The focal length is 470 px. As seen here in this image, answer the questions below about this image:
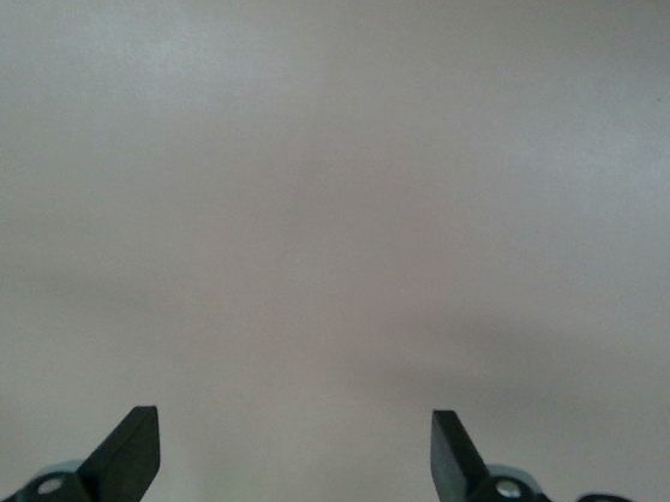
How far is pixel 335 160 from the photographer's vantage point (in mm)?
550

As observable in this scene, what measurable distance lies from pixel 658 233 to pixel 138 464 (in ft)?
2.020

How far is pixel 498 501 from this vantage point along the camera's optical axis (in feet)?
0.332

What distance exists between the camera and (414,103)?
1.757 feet

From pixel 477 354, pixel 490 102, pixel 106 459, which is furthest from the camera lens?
pixel 477 354

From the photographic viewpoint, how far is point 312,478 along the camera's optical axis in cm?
62.6

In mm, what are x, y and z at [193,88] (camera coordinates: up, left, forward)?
(191, 165, 540)

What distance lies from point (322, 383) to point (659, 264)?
0.438m

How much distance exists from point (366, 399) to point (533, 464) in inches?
9.35

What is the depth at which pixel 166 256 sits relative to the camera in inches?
22.71

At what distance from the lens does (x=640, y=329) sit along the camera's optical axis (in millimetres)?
575

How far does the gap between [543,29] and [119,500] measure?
58.2cm

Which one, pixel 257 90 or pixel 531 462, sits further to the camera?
pixel 531 462

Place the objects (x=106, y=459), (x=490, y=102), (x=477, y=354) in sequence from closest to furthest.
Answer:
(x=106, y=459), (x=490, y=102), (x=477, y=354)

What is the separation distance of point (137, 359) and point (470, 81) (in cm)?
53.7

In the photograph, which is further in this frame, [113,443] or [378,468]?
[378,468]

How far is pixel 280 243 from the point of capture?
56.9 centimetres

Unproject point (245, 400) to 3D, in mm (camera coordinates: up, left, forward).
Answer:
(-196, 118, 608)

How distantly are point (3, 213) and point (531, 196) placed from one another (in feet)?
2.130

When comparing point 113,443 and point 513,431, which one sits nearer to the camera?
point 113,443

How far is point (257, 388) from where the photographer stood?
1.985ft

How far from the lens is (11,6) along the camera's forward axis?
0.529 meters

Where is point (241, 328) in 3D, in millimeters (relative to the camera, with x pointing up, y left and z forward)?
(-98, 119, 591)
